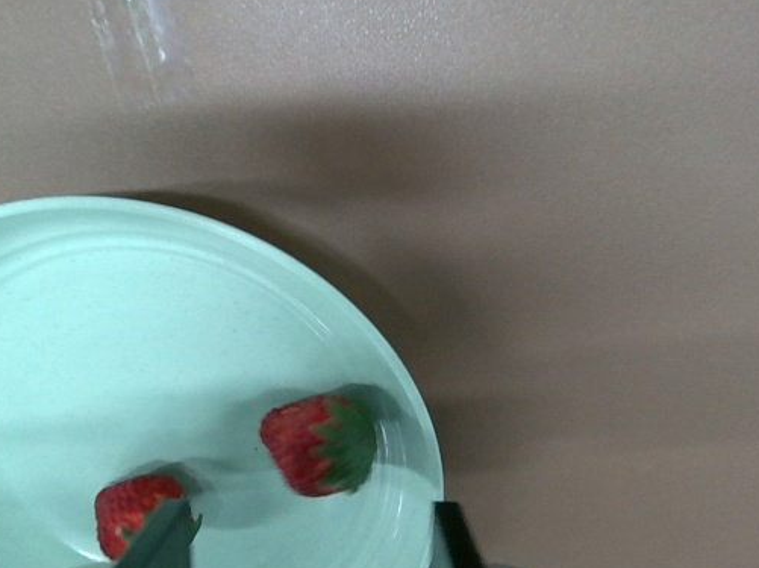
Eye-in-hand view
The pale mint-green plate at x=26, y=314 - right of the hand or not? Return a boolean. false
Suppose you drive the end effector forward by 6 cm. Would you still come up short of the pale mint-green plate at x=26, y=314? Return a boolean. false
Where is the pale mint-green plate at x=26, y=314 vertically relative to where my hand is pointing, in the wrist camera image? (Unit: centimetres) No need to be exact. In the gripper frame, the vertical correction needed to align with the pale mint-green plate at x=26, y=314 is 6 cm up.
